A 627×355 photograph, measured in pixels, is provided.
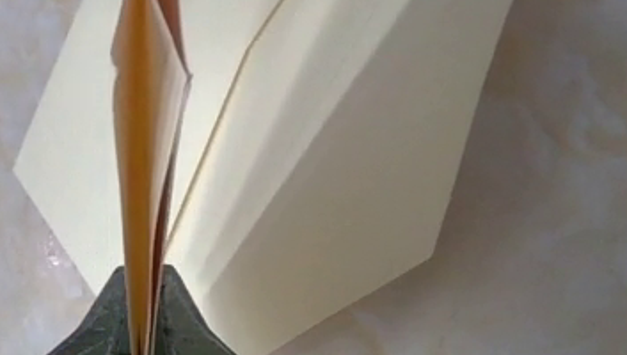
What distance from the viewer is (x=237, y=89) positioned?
0.744 ft

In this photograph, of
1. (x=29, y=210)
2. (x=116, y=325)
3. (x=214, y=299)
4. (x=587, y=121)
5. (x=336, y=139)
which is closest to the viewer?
(x=116, y=325)

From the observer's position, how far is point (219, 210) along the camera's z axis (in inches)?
9.17

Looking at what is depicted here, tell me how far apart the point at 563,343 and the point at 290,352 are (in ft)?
0.24

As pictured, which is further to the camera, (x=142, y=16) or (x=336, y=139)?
(x=336, y=139)

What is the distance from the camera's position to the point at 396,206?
0.20 meters

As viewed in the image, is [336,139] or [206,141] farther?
[206,141]

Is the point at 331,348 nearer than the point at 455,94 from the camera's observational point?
No

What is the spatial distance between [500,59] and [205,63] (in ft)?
0.30

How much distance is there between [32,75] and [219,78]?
0.342ft

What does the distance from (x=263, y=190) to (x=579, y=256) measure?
86 millimetres

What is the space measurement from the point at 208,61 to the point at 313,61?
0.129 feet

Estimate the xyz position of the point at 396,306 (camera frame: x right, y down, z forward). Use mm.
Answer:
(19, 32, 197)

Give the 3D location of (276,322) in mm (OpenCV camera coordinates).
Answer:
(-11, 41, 221)

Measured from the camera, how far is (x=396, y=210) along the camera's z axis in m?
0.20

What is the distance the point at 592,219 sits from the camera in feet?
0.56

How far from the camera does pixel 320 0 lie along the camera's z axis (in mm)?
208

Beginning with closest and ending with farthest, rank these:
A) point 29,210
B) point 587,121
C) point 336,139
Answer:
point 587,121, point 336,139, point 29,210

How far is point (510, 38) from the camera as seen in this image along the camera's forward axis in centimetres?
17.9

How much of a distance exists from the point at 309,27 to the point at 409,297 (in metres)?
0.07

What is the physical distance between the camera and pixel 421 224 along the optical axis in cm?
19.3

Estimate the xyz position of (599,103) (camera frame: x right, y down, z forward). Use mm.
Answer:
(56, -15, 168)

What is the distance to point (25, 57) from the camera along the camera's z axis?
29.7 centimetres
